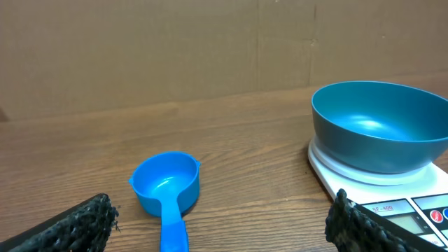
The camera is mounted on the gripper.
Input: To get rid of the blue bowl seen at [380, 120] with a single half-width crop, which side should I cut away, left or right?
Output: Right.
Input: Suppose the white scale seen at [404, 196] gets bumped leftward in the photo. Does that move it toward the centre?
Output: Yes.
